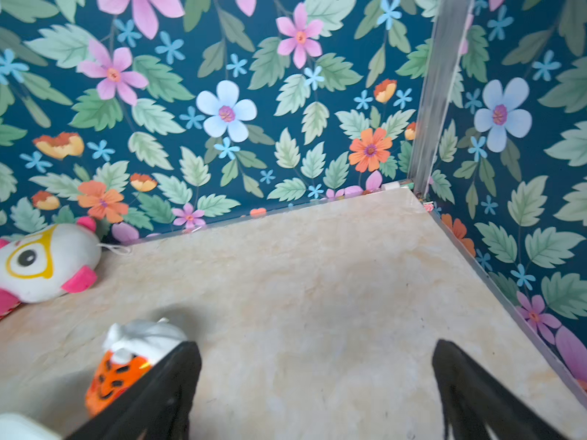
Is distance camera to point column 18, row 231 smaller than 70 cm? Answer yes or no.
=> yes
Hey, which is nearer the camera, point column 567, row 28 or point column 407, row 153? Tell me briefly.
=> Point column 567, row 28.
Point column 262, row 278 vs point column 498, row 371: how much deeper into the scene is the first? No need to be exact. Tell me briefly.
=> 13 cm more distance.
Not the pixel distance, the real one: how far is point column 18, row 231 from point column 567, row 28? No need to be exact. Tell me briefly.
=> Around 80 cm, point to point.
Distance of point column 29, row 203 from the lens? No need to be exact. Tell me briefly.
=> Maybe 43 cm.
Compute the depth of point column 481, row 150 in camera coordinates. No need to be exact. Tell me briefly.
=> Estimated at 36 cm.
